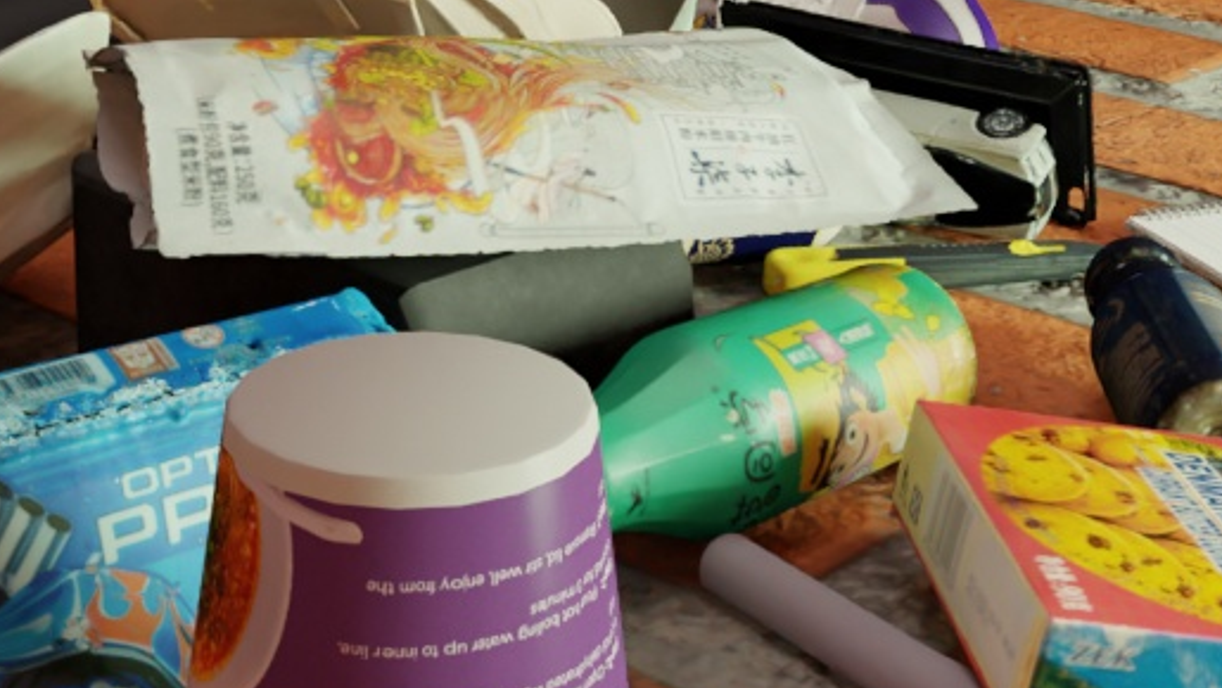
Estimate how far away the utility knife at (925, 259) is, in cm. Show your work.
Edge pixels: (763, 272), (1090, 261)
Physical size parallel to the image plane ≈ 14.0 cm
Size in the image = √((1090 - 763)² + (272 - 261)²) = 327 px
Focal length ≈ 2180 px
Depth = focal length × physical size / size in the image = 2180 × 14.0 / 327 = 93.3 cm
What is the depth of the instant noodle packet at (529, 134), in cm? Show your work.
Edge pixels: (96, 162), (923, 150)
Physical size parallel to the image plane ≈ 27.4 cm
Size in the image = √((923 - 96)² + (162 - 150)²) = 827 px
Depth = focal length × physical size / size in the image = 2180 × 27.4 / 827 = 72.2 cm
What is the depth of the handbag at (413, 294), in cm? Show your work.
Edge pixels: (75, 251), (692, 295)
Physical size parallel to the image plane ≈ 22.6 cm
Size in the image = √((692 - 75)² + (295 - 251)²) = 619 px
Depth = focal length × physical size / size in the image = 2180 × 22.6 / 619 = 79.6 cm
